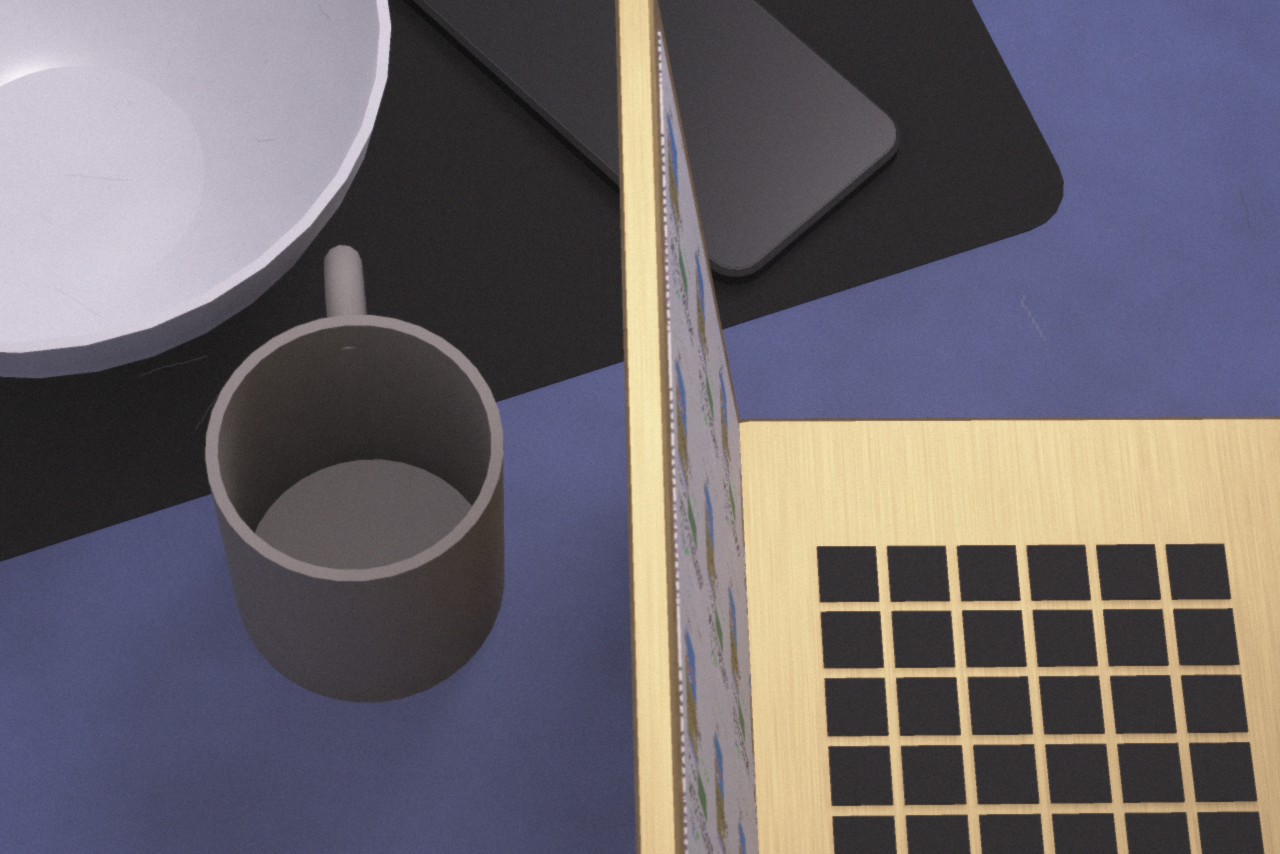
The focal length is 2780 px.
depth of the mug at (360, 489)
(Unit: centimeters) 76.2 centimetres
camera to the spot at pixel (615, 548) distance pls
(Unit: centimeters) 76.2 centimetres
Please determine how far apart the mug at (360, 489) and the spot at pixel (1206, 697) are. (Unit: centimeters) 23.4 centimetres
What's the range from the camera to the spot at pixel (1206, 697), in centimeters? 73.5 centimetres
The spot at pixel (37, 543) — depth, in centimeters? 75.5 centimetres
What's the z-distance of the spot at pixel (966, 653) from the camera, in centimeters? 73.8 centimetres
